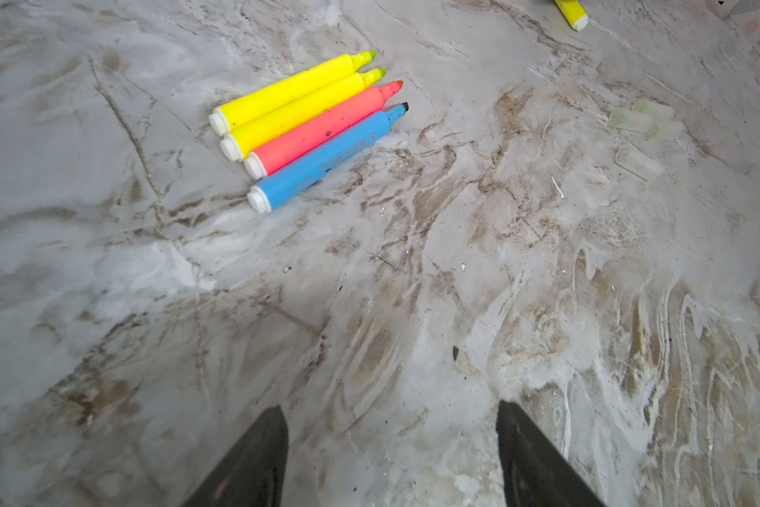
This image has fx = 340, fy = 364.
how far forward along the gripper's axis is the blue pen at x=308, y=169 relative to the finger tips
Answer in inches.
4.8 in.
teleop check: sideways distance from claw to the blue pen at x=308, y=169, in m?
Left: 0.046 m.
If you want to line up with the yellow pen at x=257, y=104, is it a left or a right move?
Left.
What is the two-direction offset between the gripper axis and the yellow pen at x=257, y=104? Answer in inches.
Left: 3.0 in, up: 2.4 in.
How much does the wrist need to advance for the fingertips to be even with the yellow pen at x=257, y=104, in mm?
144 mm.
